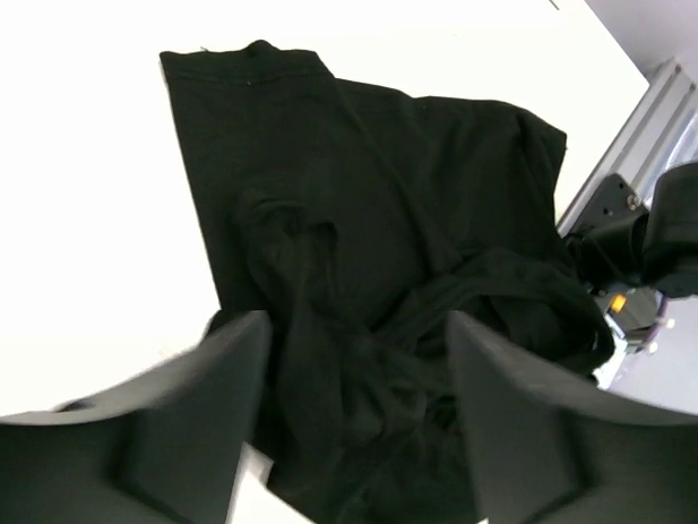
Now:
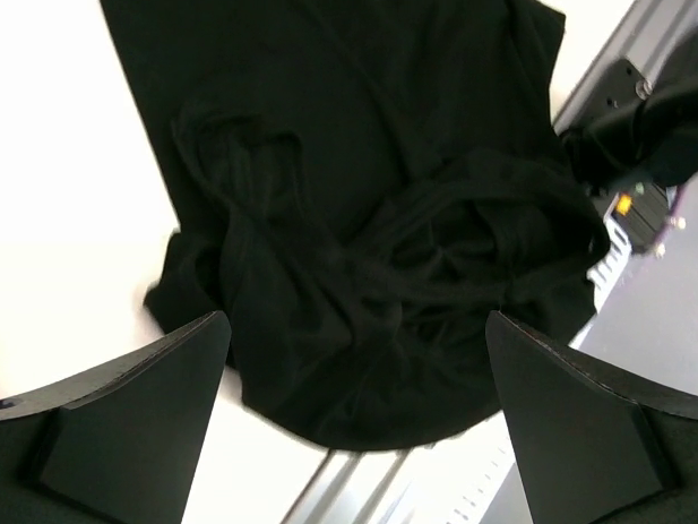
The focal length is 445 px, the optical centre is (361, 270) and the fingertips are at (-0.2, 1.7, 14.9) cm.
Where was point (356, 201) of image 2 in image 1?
[383, 289]
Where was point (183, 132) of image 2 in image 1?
[239, 216]
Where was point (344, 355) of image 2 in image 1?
[373, 443]
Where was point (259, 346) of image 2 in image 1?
[296, 429]
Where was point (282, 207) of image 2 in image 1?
[317, 292]
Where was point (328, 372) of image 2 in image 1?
[352, 457]
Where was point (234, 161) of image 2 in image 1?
[281, 246]
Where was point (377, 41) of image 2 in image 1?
[408, 148]
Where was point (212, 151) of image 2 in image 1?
[263, 235]
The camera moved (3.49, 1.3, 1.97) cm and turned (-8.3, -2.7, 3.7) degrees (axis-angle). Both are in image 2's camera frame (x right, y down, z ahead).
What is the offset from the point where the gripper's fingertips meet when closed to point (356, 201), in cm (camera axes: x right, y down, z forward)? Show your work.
In image 1: (383, 289)
Lens distortion: small
Corrected for the turn = (383, 289) rotated by (8.3, 2.7, -3.7) degrees = (403, 222)
Shift in x = 403 - 356 = 47 px
Pixels from centre = 403 - 361 = 42 px
Depth = (focal length × move right - pixels from centre × move ahead) / shift = (445 × 3.49 - 42 × 1.97) / 47 = (1553.05 - 82.74) / 47 = 1470.31 / 47 = 31.3 cm
Right of the camera = (x - centre x) × depth / focal length = (356 - 361) × 31.3 / 445 = -0.4 cm
Down from the camera = (y - centre y) × depth / focal length = (201 - 270) × 31.3 / 445 = -4.9 cm
From the fingertips = (right, down, depth) - fingertips = (-0.4, -4.9, 31.3) - (-0.2, 1.7, 14.9) = (-0.2, -6.6, 16.4) cm
Between the fingers? no
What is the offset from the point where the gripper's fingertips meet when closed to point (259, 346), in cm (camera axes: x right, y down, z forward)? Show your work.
In image 1: (296, 429)
Lens distortion: small
Corrected for the turn = (296, 429) rotated by (8.3, 2.7, -3.7) degrees = (327, 362)
Shift in x = 327 - 259 = 68 px
Pixels from centre = 327 - 361 = -34 px
Depth = (focal length × move right - pixels from centre × move ahead) / shift = (445 × 3.49 - (-34) × 1.97) / 68 = (1553.05 - (-66.98)) / 68 = 1620.03 / 68 = 23.8 cm
Right of the camera = (x - centre x) × depth / focal length = (259 - 361) × 23.8 / 445 = -5.5 cm
Down from the camera = (y - centre y) × depth / focal length = (346 - 270) × 23.8 / 445 = 4.1 cm
From the fingertips = (right, down, depth) - fingertips = (-5.5, 4.1, 23.8) - (-0.2, 1.7, 14.9) = (-5.3, 2.4, 8.9) cm
Between the fingers? no
